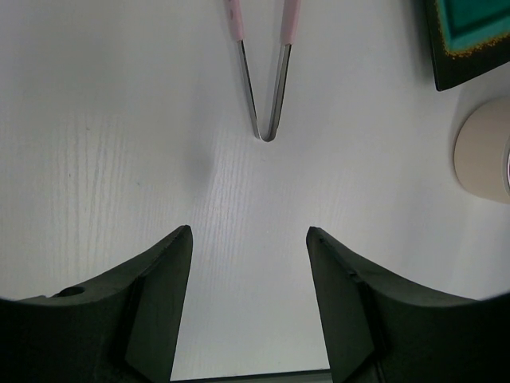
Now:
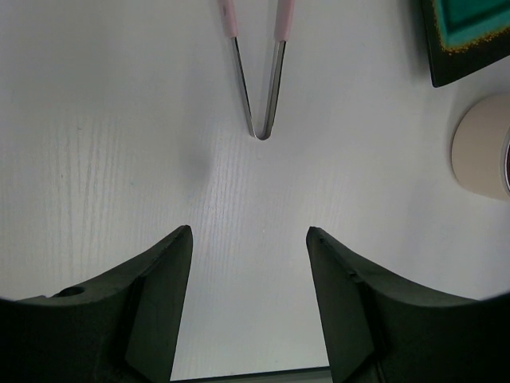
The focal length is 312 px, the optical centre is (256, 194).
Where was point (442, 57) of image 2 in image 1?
[446, 61]
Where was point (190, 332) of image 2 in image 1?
[193, 331]
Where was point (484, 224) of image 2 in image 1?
[486, 227]
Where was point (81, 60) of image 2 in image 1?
[91, 61]
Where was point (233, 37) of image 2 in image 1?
[240, 41]
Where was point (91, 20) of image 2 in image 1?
[101, 23]
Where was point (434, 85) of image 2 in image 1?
[438, 89]
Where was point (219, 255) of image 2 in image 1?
[223, 255]
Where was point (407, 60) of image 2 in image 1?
[411, 64]
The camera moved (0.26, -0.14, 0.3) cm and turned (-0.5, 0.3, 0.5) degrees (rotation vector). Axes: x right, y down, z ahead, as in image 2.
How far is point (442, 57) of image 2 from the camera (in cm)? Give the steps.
Same point in image 1: (446, 61)
Lens distortion: small
Without the rotation = (446, 61) rotated by (0.5, -0.3, -0.5) degrees = (443, 57)
Disparity in x = 443 - 442 = 1 px, too small to triangulate
Estimated depth ~ 29.3 cm
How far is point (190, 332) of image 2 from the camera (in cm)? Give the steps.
Same point in image 1: (193, 331)
Lens distortion: small
Without the rotation = (193, 331) rotated by (0.5, -0.3, -0.5) degrees = (193, 328)
Disparity in y = 328 - 332 = -4 px, too small to triangulate
Estimated depth ~ 30.2 cm
